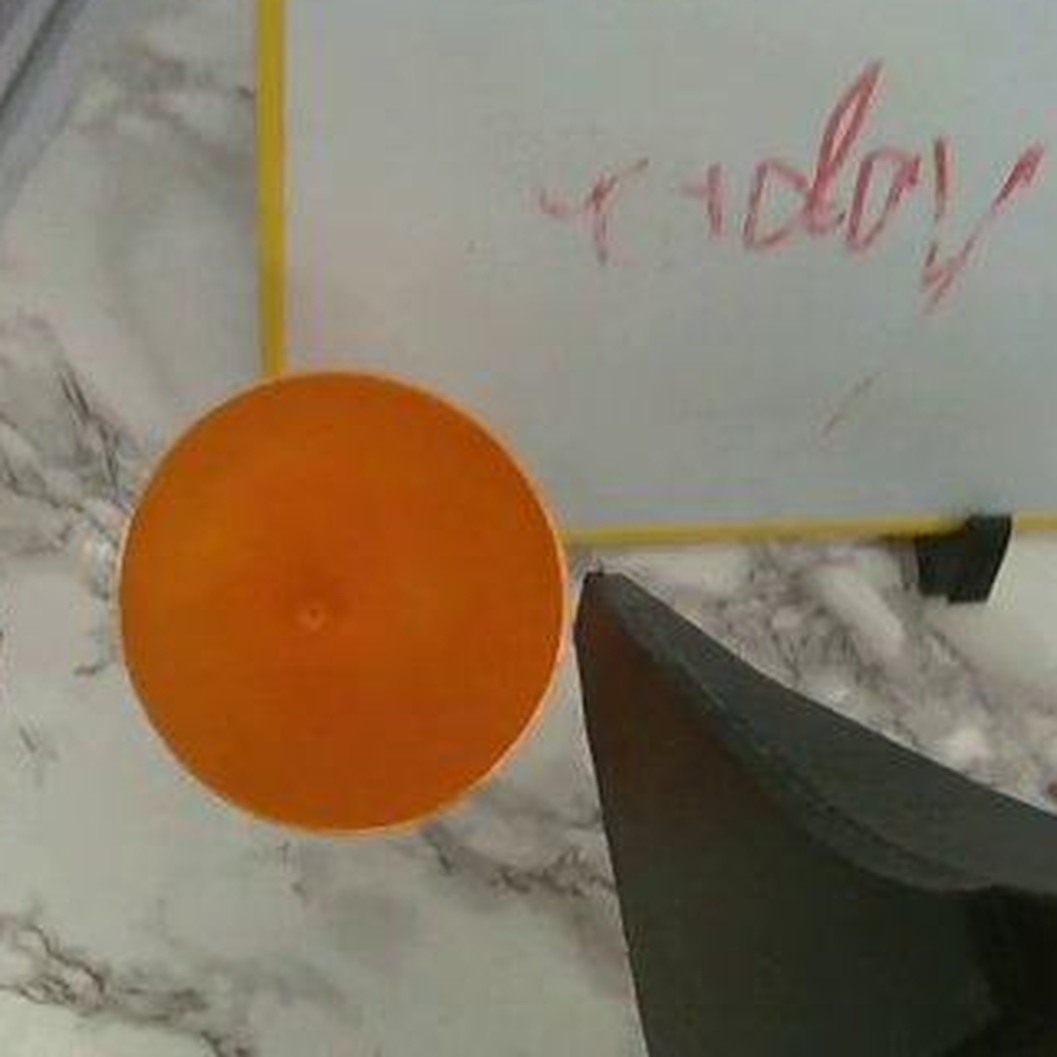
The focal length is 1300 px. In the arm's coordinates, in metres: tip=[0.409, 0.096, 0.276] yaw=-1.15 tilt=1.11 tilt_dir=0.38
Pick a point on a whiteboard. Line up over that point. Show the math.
Whiteboard: pixel (828, 54)
Where the gripper would land: (265, 662)
Gap right in the picture ≈ 0.121 m
Gap up in the picture ≈ 0.130 m
Picture right, in the arm's axes = (cos(yaw), sin(yaw)) = (cos(-1.15), sin(-1.15)) = (0.408, -0.913)
Picture up, in the arm's axes = (-sin(yaw), cos(yaw)) = (0.913, 0.408)
Move = gap right × picture right + gap up × picture up = 0.121 × (0.408, -0.913) + 0.130 × (0.913, 0.408) = (0.168, -0.057) m
New position = tip + move = (0.409, 0.096) + (0.168, -0.057) = (0.577, 0.039) m
Distance to move = √(0.168² + (-0.057)²) = 0.177 m
Already lined up (within 0.02 m)? 0.177 ≥ 0.02, so no
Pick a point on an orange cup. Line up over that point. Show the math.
Orange cup: pixel (344, 571)
Where the gripper would land: (265, 662)
Gap right in the picture ≈ 0.016 m
Gap up in the picture ≈ 0.018 m
Picture right, in the arm's axes = (cos(yaw), sin(yaw)) = (cos(-1.15), sin(-1.15)) = (0.408, -0.913)
Picture up, in the arm's axes = (-sin(yaw), cos(yaw)) = (0.913, 0.408)
Move = gap right × picture right + gap up × picture up = 0.016 × (0.408, -0.913) + 0.018 × (0.913, 0.408) = (0.023, -0.007) m
New position = tip + move = (0.409, 0.096) + (0.023, -0.007) = (0.432, 0.089) m
Distance to move = √(0.023² + (-0.007)²) = 0.024 m
Already lined up (within 0.02 m)? 0.024 ≥ 0.02, so no
